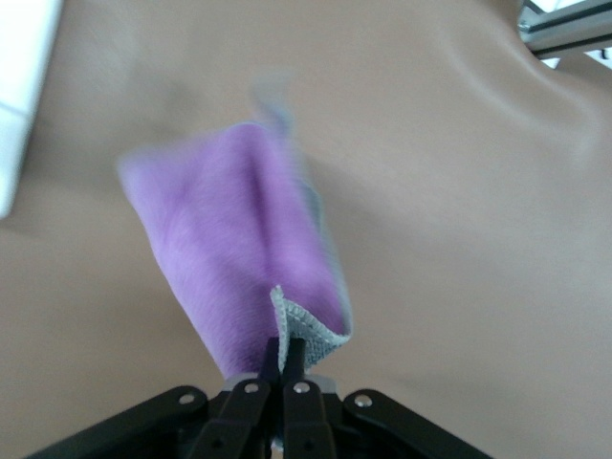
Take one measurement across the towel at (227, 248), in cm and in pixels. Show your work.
True span ≈ 9.0 cm
Opposite edges: (164, 276), (313, 212)
Apparent span = √((313 − 164)² + (276 − 212)²) = 162 px
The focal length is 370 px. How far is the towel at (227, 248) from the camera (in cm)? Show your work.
Distance from the camera = focal length × true span / apparent span = 370 × 9.0 / 162 = 20.6 cm
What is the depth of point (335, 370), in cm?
52.8
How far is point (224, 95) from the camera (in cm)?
40.3
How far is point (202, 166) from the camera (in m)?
0.23
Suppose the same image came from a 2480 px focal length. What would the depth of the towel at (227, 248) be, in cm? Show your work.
Distance from the camera = focal length × true span / apparent span = 2480 × 9.0 / 162 = 137.8 cm
